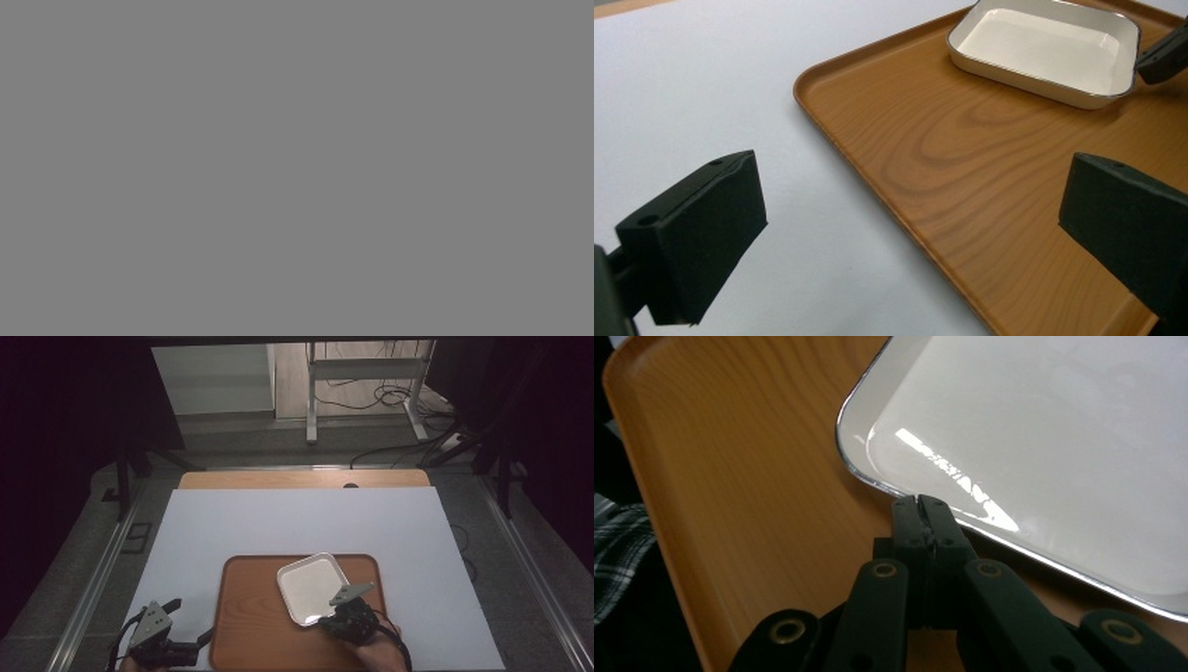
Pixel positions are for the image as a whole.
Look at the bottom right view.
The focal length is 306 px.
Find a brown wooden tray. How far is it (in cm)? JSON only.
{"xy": [734, 476], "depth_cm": 15.5}
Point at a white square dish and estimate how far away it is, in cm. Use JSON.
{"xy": [1049, 441], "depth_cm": 12.4}
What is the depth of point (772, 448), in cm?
15.6
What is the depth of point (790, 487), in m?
0.14
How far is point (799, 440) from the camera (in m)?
0.15
